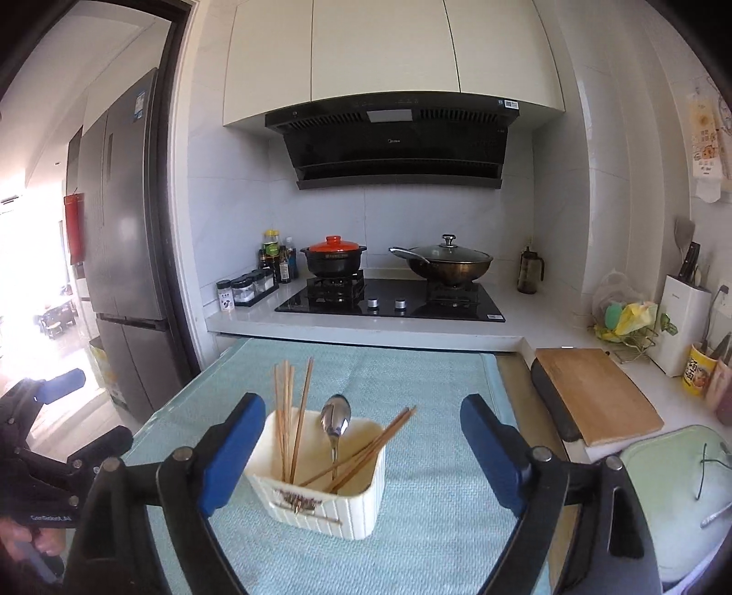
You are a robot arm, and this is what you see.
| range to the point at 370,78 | 26 in |
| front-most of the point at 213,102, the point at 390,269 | the point at 213,102 |
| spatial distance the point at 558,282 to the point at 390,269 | 29 in |
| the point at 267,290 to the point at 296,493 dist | 39 in |
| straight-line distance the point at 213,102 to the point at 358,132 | 23 in |
